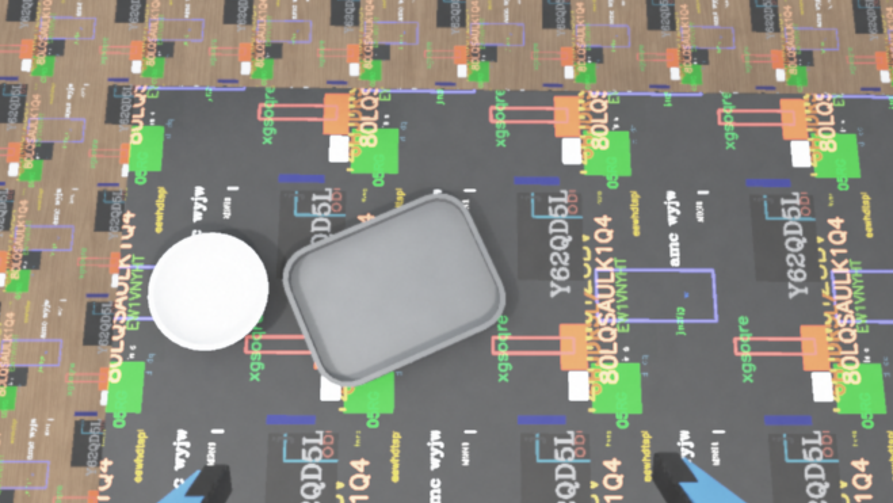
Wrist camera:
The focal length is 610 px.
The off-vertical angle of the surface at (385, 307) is 90 deg.
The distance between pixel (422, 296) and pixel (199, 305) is 6 inches.
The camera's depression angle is 77 deg.
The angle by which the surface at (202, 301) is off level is 0 deg.
